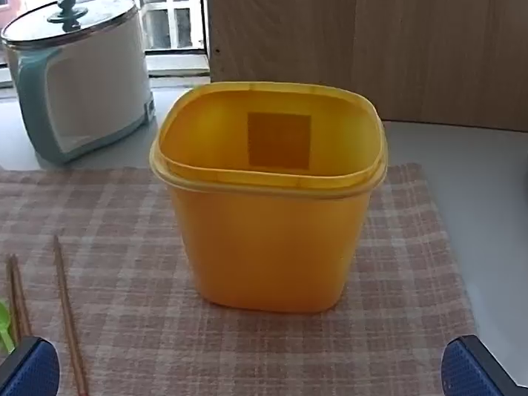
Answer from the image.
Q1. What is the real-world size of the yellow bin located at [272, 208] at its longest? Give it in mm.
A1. I make the yellow bin located at [272, 208] about 172 mm.

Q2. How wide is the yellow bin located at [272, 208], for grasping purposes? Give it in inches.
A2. Somewhere near 4.7 in.

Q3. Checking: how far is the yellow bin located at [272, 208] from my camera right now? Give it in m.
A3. Somewhere near 0.262 m.

